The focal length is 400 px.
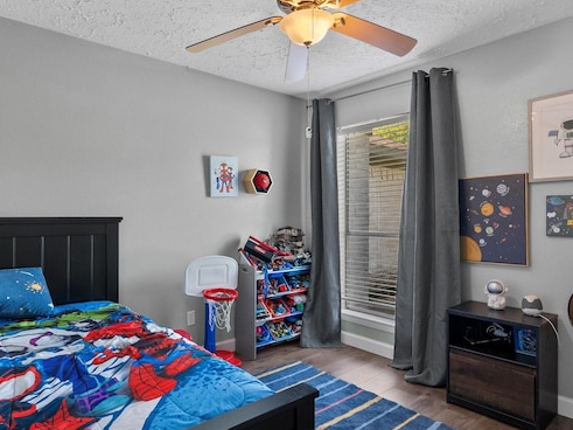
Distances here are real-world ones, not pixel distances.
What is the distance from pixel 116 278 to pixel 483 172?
2760mm

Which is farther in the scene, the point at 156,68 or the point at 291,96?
the point at 291,96

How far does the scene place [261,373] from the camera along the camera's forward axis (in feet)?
10.2

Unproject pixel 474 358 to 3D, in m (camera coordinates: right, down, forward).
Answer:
(1.19, 0.91, 2.52)

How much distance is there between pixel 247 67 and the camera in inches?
128

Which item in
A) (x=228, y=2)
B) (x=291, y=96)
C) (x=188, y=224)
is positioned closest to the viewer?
(x=228, y=2)

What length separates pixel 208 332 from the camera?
313cm

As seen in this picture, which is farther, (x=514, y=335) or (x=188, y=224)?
(x=188, y=224)

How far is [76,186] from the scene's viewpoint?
9.15ft

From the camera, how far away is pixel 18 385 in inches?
51.4

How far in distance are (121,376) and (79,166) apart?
189cm

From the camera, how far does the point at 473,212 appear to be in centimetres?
289

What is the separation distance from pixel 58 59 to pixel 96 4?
653mm

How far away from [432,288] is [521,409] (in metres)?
0.95

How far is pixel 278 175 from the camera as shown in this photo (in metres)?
4.00

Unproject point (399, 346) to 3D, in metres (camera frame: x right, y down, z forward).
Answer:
(0.92, 1.07, 3.22)

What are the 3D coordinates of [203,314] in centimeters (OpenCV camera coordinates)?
(-72, 87, 344)

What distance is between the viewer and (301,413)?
120cm

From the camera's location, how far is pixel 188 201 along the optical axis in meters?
3.35

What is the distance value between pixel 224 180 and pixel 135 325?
173 cm

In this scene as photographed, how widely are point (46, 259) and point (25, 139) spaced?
2.61 feet

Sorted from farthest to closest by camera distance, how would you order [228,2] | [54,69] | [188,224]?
[188,224] → [54,69] → [228,2]

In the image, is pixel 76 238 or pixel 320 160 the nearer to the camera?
pixel 76 238
